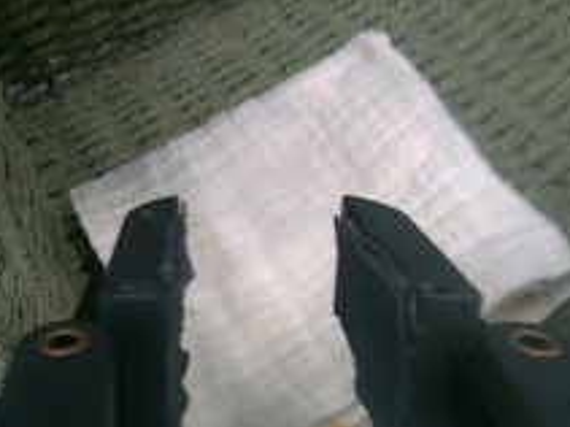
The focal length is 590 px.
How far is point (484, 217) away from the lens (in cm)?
21.0

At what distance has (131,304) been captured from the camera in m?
0.072

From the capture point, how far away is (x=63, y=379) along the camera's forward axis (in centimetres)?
6.1

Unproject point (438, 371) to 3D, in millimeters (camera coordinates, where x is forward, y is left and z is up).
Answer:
(77, -19, -20)

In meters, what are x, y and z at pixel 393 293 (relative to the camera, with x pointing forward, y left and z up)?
(0.080, -0.014, -0.010)

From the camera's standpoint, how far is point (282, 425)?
0.179 metres

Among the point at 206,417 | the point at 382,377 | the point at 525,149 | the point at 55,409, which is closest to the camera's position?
the point at 55,409

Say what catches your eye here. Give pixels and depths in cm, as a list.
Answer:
- folded white cloth (314, 279): 21.0 cm

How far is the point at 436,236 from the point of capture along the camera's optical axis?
0.691 feet

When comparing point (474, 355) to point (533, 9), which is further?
point (533, 9)

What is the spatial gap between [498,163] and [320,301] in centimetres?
10.2

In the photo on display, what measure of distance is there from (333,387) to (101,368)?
132mm

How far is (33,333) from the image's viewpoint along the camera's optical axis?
0.225 feet

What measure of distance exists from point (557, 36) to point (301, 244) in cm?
16.8

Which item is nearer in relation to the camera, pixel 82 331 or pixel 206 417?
pixel 82 331

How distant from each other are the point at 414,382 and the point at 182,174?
0.563 feet

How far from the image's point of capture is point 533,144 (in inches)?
10.11

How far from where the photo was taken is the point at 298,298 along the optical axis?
0.676ft
